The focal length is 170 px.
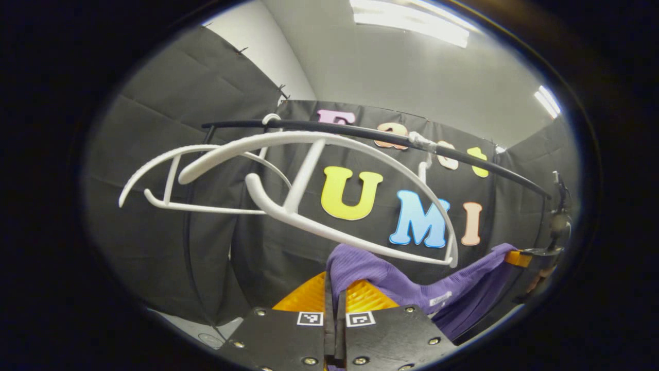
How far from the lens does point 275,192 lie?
2.974ft

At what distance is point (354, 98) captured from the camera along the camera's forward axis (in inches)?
85.68

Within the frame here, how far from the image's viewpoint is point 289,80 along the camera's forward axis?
137.4 centimetres

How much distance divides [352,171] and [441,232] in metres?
0.650

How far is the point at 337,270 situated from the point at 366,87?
2481mm

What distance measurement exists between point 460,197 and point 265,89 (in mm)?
1589

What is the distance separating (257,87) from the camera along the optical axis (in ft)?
2.831

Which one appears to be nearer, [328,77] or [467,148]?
[467,148]

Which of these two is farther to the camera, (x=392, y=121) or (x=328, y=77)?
(x=328, y=77)

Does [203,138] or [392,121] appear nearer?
[203,138]

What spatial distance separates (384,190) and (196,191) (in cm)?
100.6

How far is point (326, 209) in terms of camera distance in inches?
34.31

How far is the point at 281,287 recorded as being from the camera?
27.35 inches

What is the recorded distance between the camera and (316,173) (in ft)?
3.092

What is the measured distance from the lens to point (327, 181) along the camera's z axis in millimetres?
916

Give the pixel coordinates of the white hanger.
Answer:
[319,216]

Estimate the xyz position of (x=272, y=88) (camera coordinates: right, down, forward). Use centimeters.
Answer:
(-44.6, -87.7, 99.6)

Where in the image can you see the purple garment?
(391, 281)

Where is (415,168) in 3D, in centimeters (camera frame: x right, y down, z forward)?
(52.1, -13.7, 89.5)
